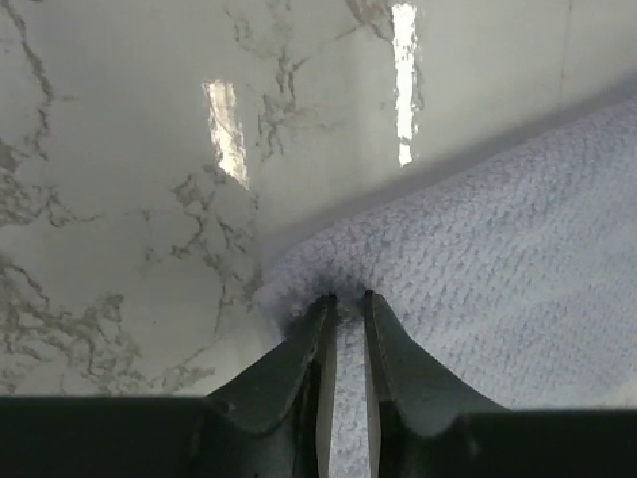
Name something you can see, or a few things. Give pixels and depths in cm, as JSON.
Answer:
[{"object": "grey-blue towel", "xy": [561, 282], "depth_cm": 19.0}]

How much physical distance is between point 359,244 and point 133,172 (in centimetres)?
6.1

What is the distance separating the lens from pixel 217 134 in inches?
4.86

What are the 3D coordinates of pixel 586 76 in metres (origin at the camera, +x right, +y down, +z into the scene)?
(0.089, -0.054, 0.170)

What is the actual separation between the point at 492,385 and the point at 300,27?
0.144 m

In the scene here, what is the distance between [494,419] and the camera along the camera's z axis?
0.111ft

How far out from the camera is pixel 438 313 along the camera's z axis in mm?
165

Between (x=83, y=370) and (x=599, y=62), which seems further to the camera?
(x=599, y=62)

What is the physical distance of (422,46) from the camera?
0.139 meters

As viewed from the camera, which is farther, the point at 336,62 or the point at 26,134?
the point at 336,62

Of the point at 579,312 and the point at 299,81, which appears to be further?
the point at 579,312

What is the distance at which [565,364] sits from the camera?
0.687 feet

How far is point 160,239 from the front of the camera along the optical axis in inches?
4.99

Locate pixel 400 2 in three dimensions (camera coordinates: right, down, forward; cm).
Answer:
(2.1, -5.9, 13.1)

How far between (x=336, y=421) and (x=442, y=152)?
88mm

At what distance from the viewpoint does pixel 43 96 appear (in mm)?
106

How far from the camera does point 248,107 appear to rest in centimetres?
12.4

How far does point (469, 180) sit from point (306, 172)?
5.3cm
